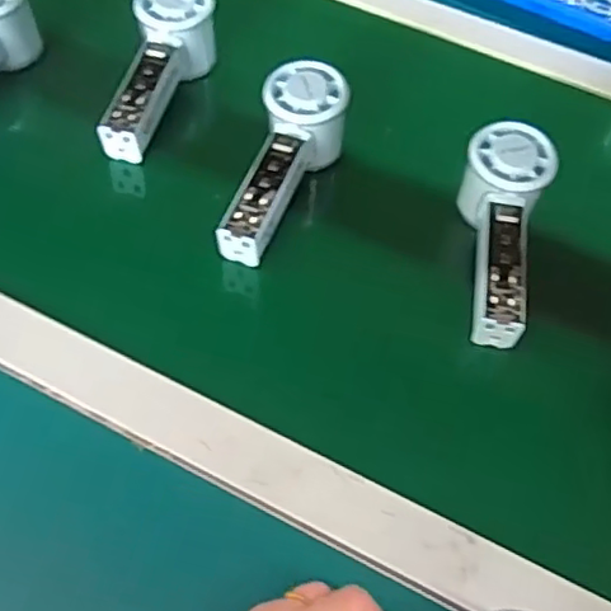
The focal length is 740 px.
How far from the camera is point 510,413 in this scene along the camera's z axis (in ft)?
1.866

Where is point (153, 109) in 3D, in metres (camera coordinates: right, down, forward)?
(-0.112, -0.144, 0.556)

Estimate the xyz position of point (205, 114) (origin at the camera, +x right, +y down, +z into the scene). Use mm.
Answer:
(-85, -163, 642)

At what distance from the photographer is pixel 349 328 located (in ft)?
2.035

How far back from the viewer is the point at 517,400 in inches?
22.60

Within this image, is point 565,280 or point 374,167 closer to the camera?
point 565,280

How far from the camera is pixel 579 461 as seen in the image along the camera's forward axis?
20.66 inches

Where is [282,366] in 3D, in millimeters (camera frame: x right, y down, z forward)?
(-18, 50, 605)

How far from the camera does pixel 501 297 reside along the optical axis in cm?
46.2

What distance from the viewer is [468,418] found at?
575 mm

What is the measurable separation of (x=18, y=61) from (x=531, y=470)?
50.7 centimetres

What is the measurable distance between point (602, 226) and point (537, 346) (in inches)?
7.51

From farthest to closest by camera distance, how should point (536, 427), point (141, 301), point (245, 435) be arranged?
point (141, 301)
point (536, 427)
point (245, 435)

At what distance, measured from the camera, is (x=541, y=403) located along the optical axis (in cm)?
56.8

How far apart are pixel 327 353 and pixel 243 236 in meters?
0.163

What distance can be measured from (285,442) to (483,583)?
0.430ft

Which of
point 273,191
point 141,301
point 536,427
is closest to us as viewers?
point 273,191

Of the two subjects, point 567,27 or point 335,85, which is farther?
point 567,27

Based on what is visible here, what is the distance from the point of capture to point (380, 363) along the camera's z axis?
608mm

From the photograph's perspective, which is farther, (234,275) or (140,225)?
(140,225)

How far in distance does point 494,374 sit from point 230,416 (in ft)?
0.831

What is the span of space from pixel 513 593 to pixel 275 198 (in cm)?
28.3

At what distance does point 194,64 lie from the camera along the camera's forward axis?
1.950 ft
